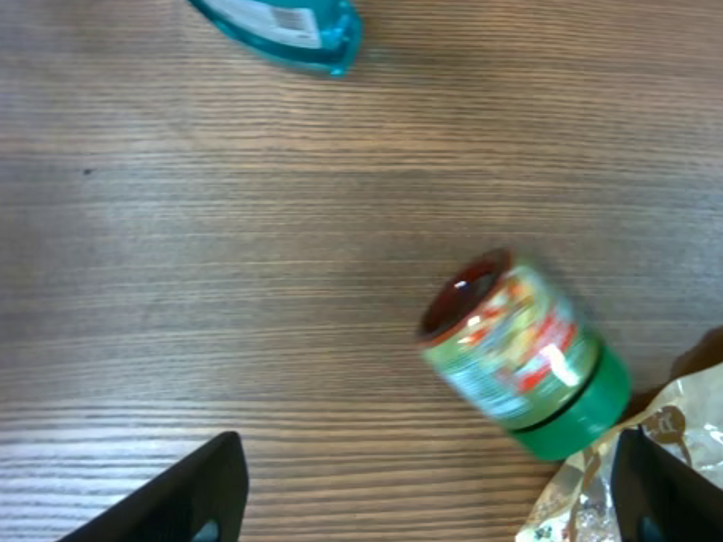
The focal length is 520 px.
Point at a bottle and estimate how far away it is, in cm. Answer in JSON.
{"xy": [511, 345], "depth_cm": 21.6}
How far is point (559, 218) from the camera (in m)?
0.28
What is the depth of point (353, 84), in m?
0.25
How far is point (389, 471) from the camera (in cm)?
28.9
